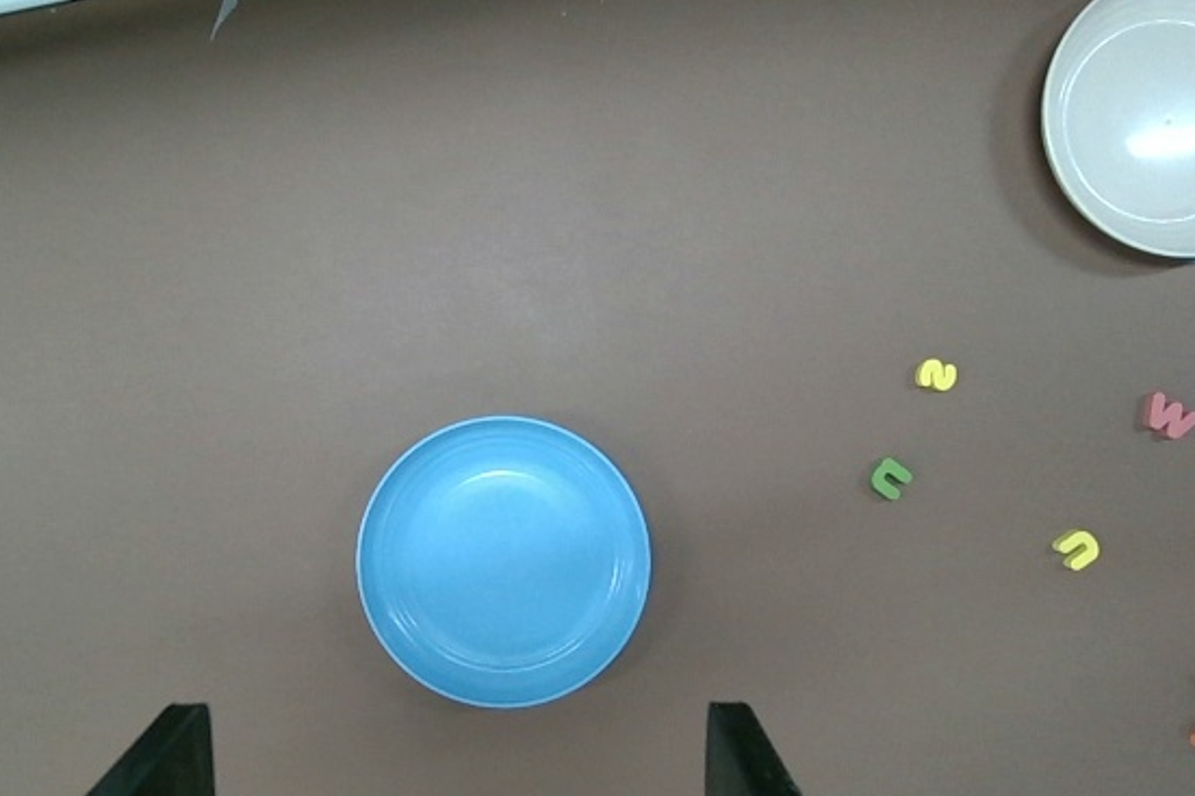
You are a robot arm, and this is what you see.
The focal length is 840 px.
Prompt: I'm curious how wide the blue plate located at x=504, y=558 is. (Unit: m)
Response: 0.20

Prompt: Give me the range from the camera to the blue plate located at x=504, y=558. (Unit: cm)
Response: 58

